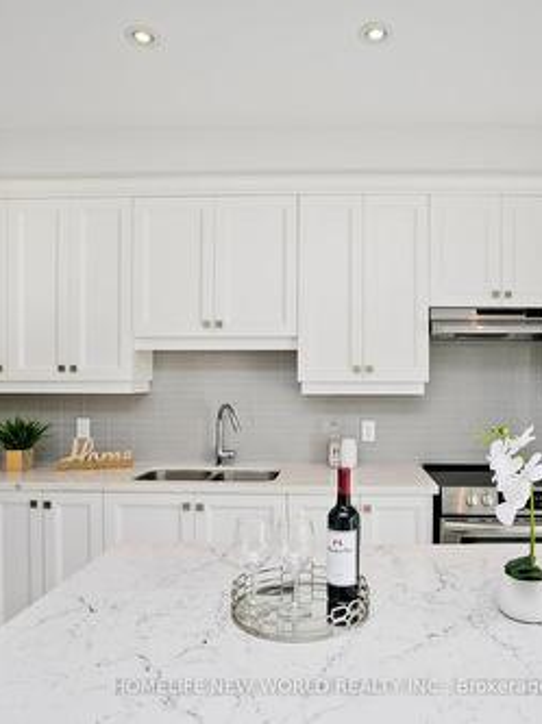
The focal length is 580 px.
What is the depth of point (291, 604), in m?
1.20
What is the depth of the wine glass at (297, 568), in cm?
123.3
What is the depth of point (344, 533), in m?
1.16
